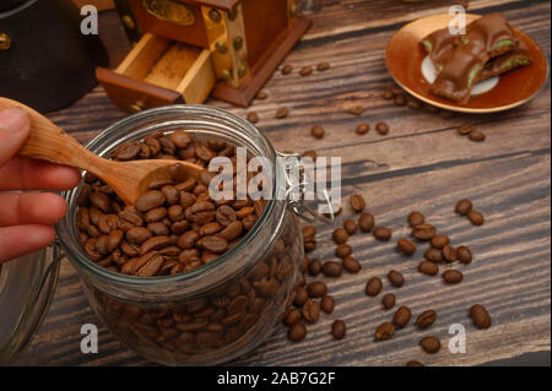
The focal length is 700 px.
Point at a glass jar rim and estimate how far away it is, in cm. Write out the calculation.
Pixel: (203, 269)
Edge pixels: (75, 261), (264, 136)
Size in pixels = √((264 - 75)² + (261 - 136)²) = 227 px
Actual size ≈ 9.3 cm
Depth = focal length × actual size / size in pixels = 700 × 9.3 / 227 = 28.7 cm
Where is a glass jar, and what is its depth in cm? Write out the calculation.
Pixel: (209, 289)
Edge pixels: (196, 106), (196, 363)
Size in pixels = 363 - 106 = 257 px
Actual size ≈ 11.2 cm
Depth = focal length × actual size / size in pixels = 700 × 11.2 / 257 = 30.5 cm
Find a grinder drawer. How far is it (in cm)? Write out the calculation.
Pixel: (160, 75)
Edge pixels: (102, 83), (212, 66)
Size in pixels = √((212 - 102)² + (83 - 66)²) = 111 px
Actual size ≈ 6.8 cm
Depth = focal length × actual size / size in pixels = 700 × 6.8 / 111 = 42.9 cm
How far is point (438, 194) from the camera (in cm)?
40.7
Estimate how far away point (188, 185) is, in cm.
31.6
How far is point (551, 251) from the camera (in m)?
0.385
